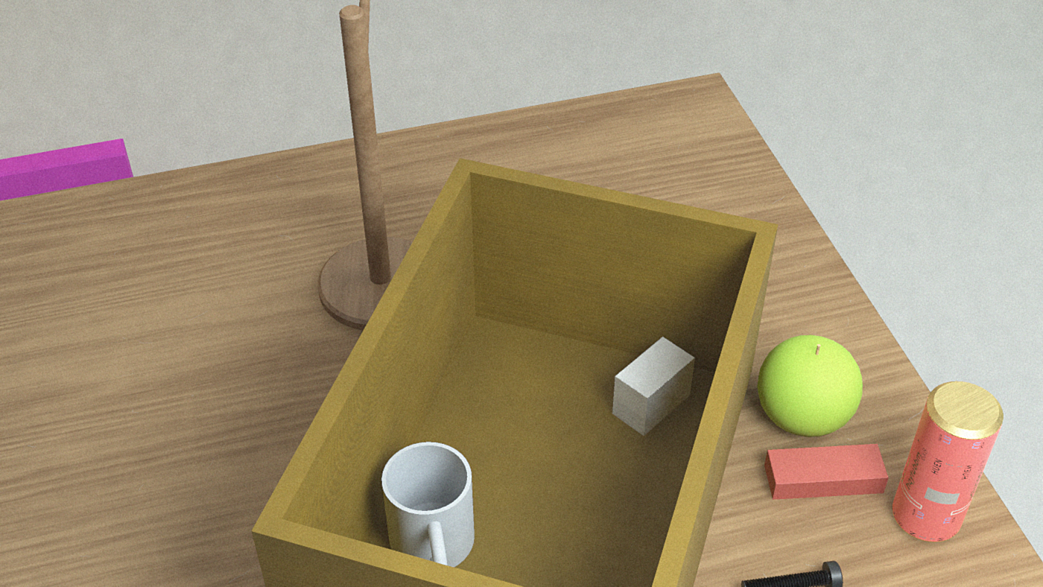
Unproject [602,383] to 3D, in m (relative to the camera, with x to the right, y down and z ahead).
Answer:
(0.069, 0.076, 1.133)

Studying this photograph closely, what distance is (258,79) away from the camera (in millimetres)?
2748

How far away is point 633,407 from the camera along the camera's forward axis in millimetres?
1081

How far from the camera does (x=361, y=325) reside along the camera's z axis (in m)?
1.172

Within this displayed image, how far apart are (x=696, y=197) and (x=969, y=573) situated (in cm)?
45.9

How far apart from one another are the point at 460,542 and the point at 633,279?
0.859ft

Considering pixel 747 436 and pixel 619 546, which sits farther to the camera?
pixel 747 436

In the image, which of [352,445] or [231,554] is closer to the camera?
[352,445]

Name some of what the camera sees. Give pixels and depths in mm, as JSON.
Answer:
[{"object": "mug", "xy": [428, 489], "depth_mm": 1030}]

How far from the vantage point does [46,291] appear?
1.216m

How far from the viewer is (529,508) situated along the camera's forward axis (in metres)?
1.042

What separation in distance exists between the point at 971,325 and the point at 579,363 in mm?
1313

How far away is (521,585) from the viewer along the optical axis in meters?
0.994

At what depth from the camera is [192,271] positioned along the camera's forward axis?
48.56 inches

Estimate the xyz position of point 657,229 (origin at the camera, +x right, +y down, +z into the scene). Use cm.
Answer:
(10.7, -5.1, 104.9)

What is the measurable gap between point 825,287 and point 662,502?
0.292 m

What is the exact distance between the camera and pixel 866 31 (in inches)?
112.71

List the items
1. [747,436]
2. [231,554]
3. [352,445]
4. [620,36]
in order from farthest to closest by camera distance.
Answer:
[620,36] > [747,436] > [231,554] > [352,445]
